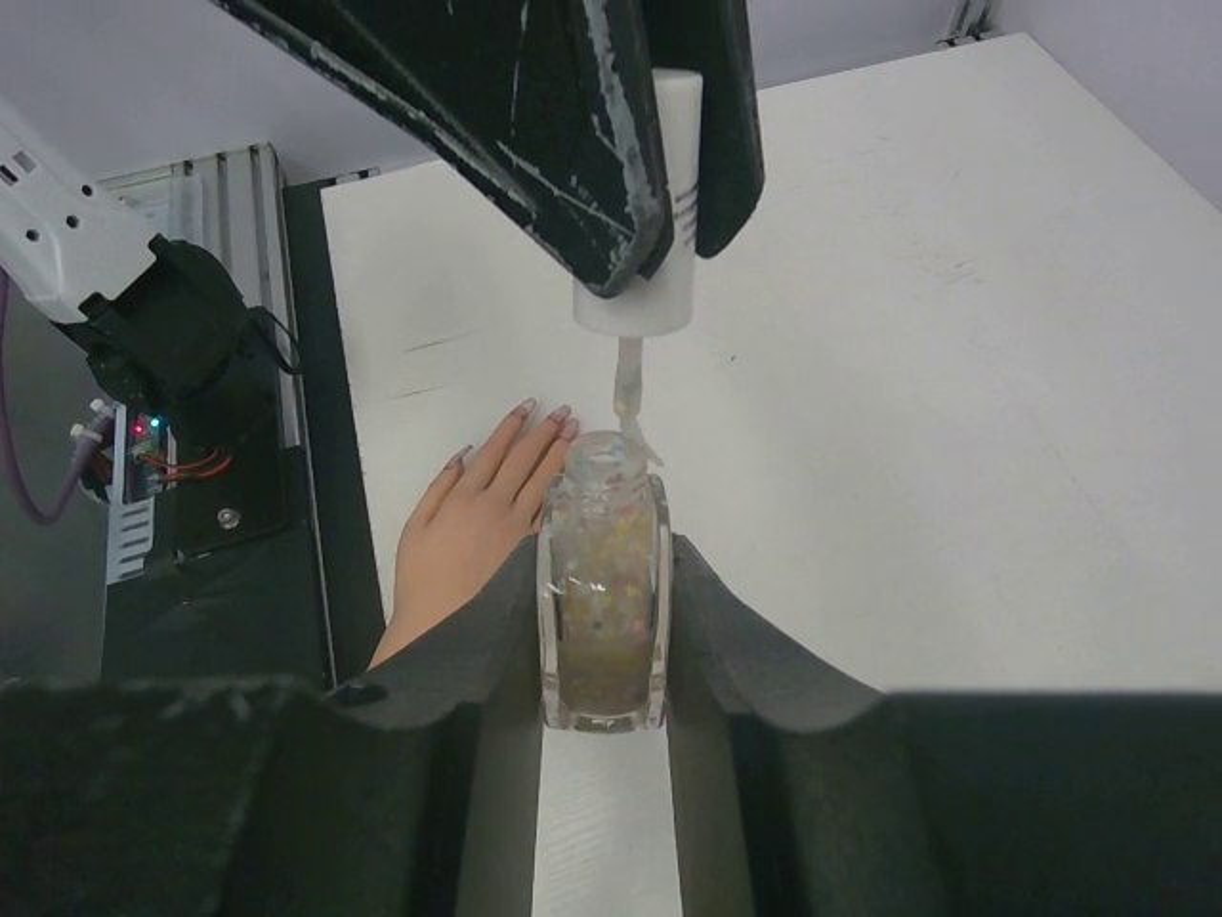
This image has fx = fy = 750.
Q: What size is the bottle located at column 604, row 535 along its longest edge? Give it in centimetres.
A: 4.7 centimetres
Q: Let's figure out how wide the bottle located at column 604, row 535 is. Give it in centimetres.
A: 2.0 centimetres
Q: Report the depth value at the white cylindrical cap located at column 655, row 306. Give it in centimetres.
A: 9.2 centimetres
